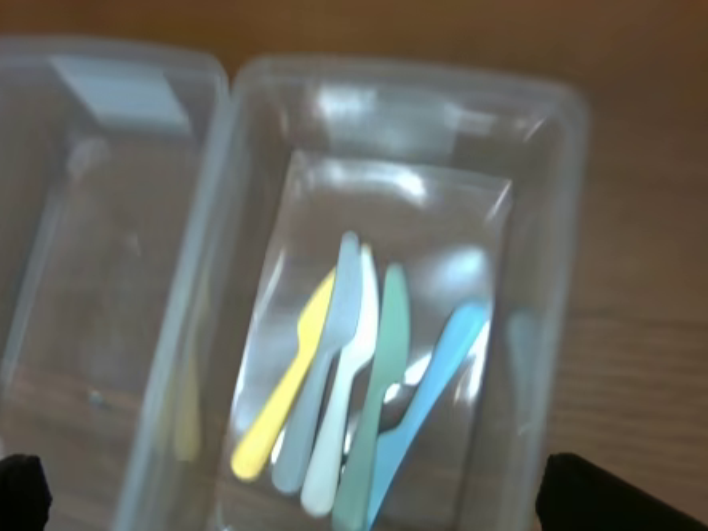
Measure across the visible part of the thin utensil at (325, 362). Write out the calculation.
Real size: about 17.0 cm
Edges: (286, 493), (359, 250)
Size in pixels = sqrt((359 - 286)^2 + (493 - 250)^2) = 254 px
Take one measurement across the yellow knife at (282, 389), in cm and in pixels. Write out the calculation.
Real size: about 14.2 cm
Edges: (240, 478), (331, 290)
Size in pixels = sqrt((331 - 240)^2 + (478 - 290)^2) = 209 px
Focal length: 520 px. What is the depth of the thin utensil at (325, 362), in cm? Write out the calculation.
Distance = focal length * real size / size in pixels = 520 * 17.0 / 254 = 34.8 cm
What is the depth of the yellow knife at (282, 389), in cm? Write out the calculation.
Distance = focal length * real size / size in pixels = 520 * 14.2 / 209 = 35.3 cm
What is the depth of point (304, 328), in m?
0.36
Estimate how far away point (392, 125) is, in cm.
32.0
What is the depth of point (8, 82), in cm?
35.1
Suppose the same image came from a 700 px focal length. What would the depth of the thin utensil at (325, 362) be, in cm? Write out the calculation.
Distance = focal length * real size / size in pixels = 700 * 17.0 / 254 = 46.9 cm
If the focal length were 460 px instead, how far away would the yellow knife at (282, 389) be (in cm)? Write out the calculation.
Distance = focal length * real size / size in pixels = 460 * 14.2 / 209 = 31.3 cm
